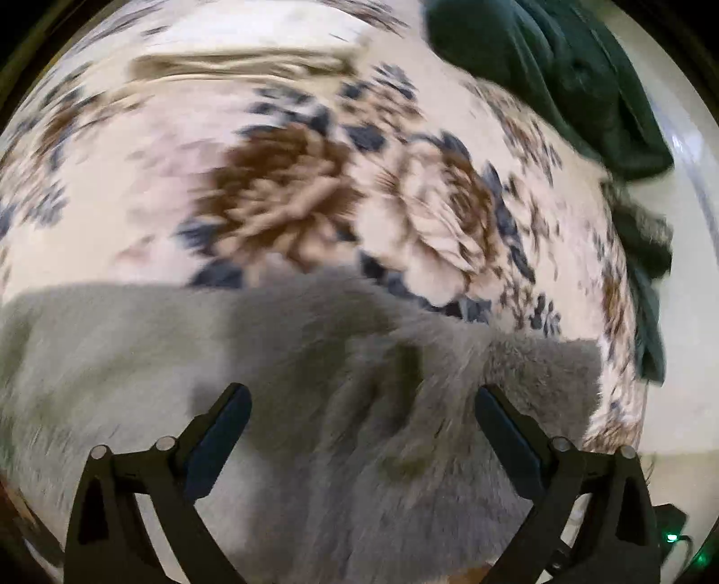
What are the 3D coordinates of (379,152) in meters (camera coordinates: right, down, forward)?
(0.019, -0.155, 0.250)

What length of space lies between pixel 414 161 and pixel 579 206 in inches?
16.21

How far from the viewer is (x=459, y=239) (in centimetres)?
26.0

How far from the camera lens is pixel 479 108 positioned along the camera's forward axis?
322 mm

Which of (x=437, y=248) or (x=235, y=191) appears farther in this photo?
(x=437, y=248)

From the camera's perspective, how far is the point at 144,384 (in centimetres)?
14.0

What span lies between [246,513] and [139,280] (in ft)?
0.627

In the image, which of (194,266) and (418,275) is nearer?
(194,266)

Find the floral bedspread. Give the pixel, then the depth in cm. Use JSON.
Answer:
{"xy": [279, 198], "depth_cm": 20.4}

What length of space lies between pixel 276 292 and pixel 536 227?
0.350 meters

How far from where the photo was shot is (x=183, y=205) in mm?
173

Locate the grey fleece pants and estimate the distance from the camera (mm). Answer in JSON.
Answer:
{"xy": [292, 360], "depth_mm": 180}

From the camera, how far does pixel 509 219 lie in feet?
0.970

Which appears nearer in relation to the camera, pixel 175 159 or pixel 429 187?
pixel 175 159

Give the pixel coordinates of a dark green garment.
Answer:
(562,77)

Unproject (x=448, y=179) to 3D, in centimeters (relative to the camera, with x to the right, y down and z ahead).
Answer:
(9.9, -13.9, 27.3)

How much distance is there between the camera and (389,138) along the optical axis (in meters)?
0.258

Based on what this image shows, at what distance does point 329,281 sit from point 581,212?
529mm

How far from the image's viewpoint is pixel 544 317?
0.948 ft

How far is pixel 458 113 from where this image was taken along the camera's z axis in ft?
0.989
